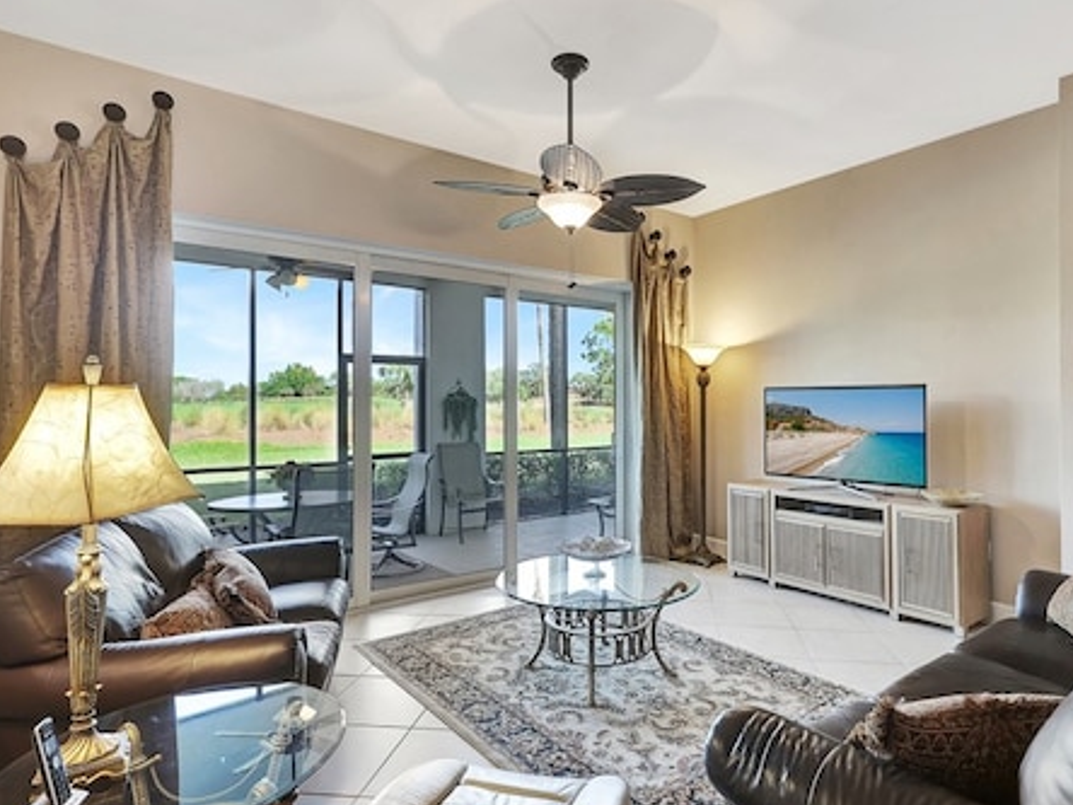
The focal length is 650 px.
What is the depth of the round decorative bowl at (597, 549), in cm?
339.3
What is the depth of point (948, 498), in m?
3.796
